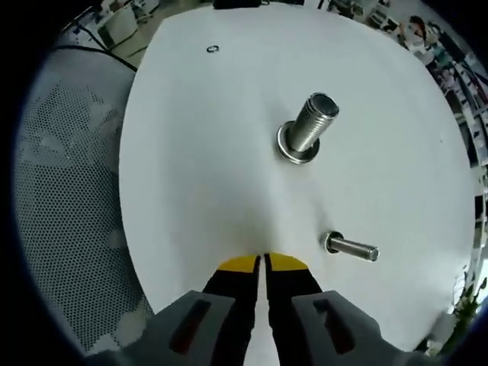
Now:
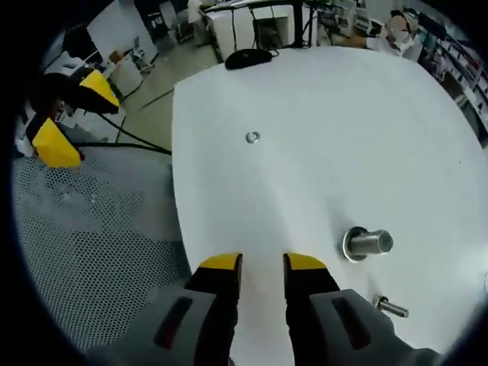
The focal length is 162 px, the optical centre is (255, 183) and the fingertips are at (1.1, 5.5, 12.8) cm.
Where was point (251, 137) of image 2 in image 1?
[211, 49]
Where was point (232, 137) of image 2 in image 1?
[196, 50]
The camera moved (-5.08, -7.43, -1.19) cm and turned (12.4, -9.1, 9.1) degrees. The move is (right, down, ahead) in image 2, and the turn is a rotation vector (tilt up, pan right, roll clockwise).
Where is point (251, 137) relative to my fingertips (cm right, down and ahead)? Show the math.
In image 1: (211, 49)
Lens distortion: too large to triangulate
Estimated depth ≈ 21.8 cm
Right of the camera ≈ -0.6 cm
Down from the camera ≈ -6.4 cm
Offset = (right, down, depth) - fingertips = (-0.6, -6.4, 21.8) - (1.1, 5.5, 12.8) = (-1.7, -11.9, 9.0) cm
Between the fingers? no
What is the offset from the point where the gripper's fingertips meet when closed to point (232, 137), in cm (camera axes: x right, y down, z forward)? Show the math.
In image 1: (196, 50)
Lens distortion: too large to triangulate
Estimated depth ≈ 22.3 cm
Right of the camera ≈ -3.3 cm
Down from the camera ≈ -6.6 cm
Offset = (right, down, depth) - fingertips = (-3.3, -6.6, 22.3) - (1.1, 5.5, 12.8) = (-4.4, -12.1, 9.5) cm
Between the fingers? no
